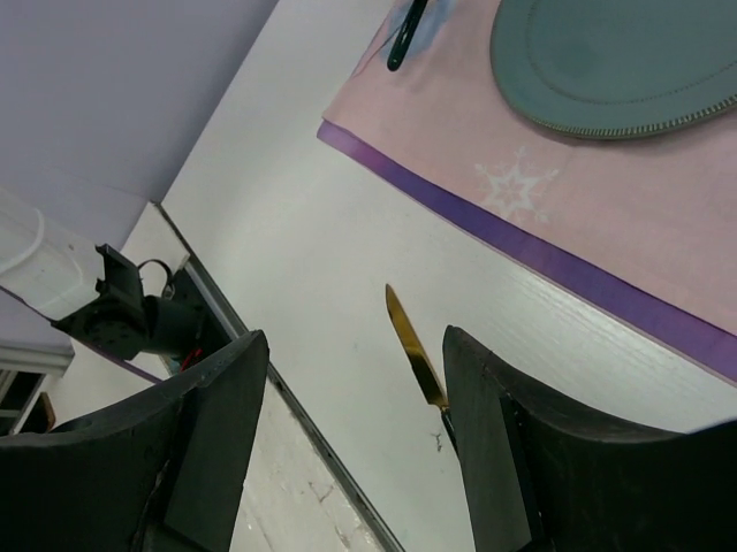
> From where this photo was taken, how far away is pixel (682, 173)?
0.261 m
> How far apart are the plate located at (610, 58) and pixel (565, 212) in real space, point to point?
0.109 m
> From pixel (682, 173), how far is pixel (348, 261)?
0.256 m
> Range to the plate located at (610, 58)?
0.301 m
